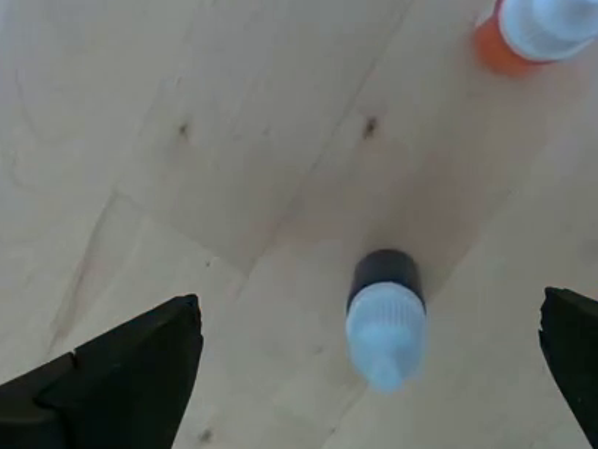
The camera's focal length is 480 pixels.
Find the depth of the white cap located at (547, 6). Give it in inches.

approx. 2.9 in

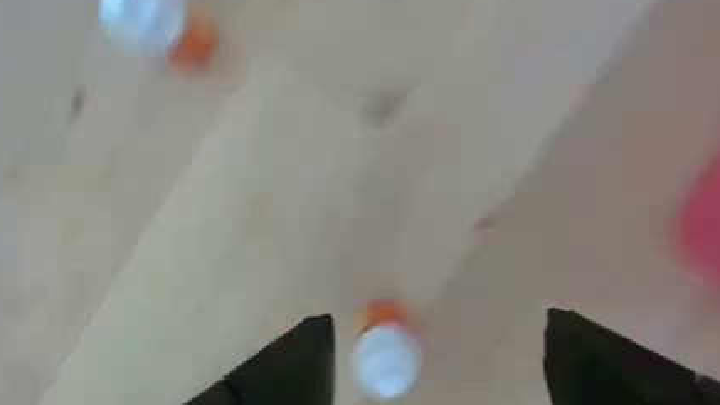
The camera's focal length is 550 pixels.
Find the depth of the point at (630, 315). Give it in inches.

approx. 7.2 in

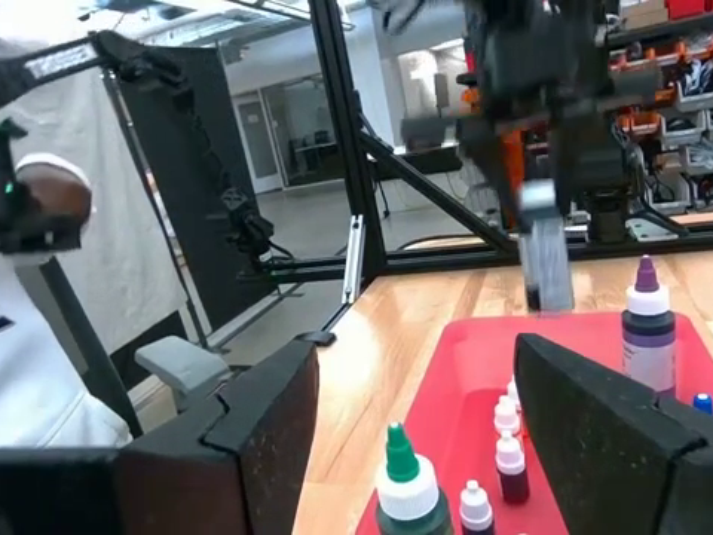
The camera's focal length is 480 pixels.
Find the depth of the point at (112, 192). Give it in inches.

approx. 65.9 in

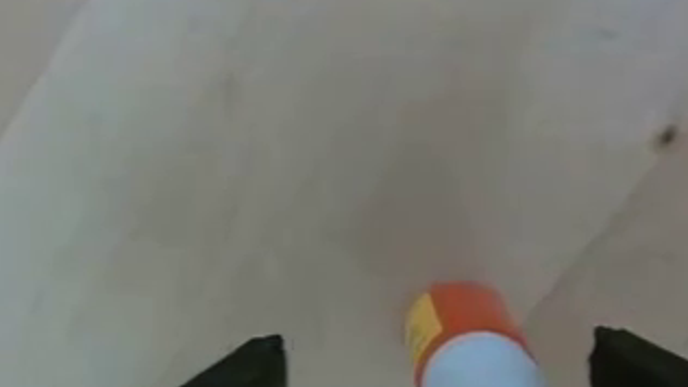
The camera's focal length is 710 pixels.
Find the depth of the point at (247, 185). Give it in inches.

approx. 4.8 in

